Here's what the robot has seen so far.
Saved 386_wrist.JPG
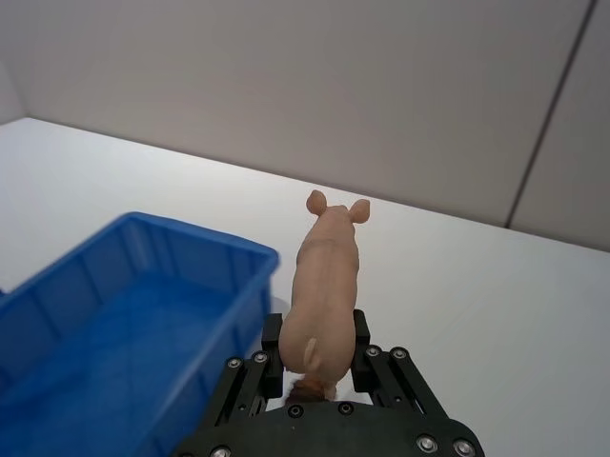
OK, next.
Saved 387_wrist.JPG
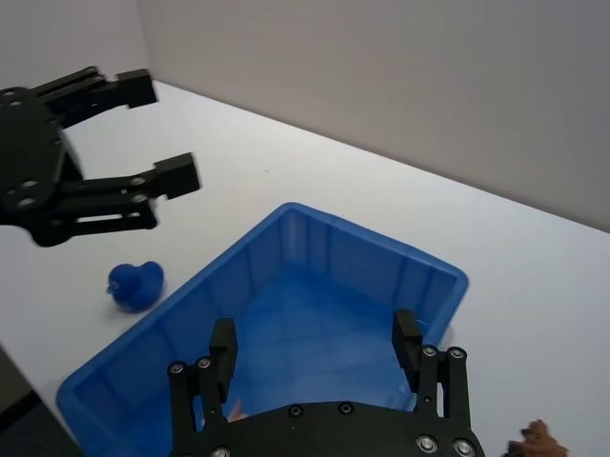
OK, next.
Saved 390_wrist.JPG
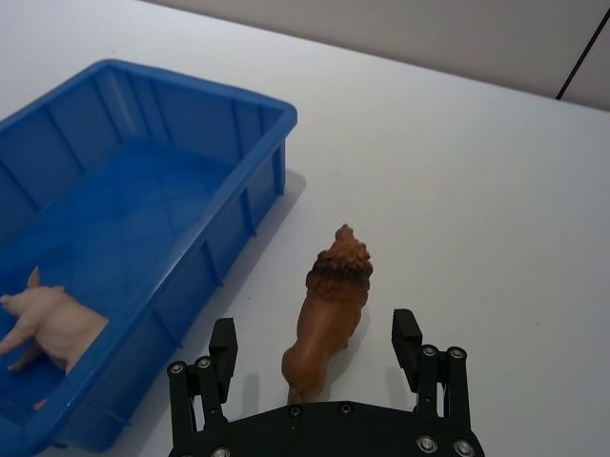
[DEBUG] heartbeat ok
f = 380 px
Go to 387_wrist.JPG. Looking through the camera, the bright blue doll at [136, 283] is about 13.4 in away.
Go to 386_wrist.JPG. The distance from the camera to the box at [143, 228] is 15.0 in.
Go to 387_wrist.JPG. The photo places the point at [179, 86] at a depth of 31.8 in.
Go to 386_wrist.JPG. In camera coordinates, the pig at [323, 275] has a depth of 6.4 in.
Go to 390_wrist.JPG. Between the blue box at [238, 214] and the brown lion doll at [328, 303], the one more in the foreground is the brown lion doll.
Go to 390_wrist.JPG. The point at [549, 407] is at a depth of 8.1 in.
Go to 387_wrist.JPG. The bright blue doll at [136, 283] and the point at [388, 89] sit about 16.2 in from each other.
